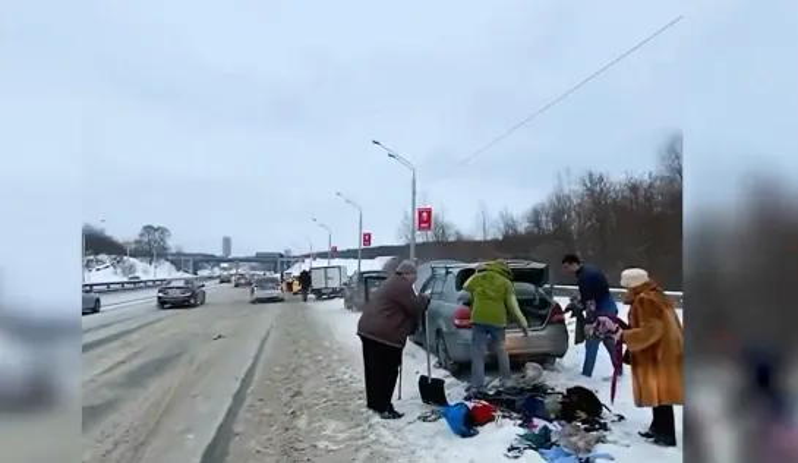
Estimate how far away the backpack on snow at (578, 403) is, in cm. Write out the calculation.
Endpoints: (560, 404), (602, 404)
Actual size: about 33.0 cm
Apparent size = 602 - 560 = 42 px
Focal length: about 660 px
Depth = focal length * actual size / apparent size = 660 * 33.0 / 42 = 518.6 cm
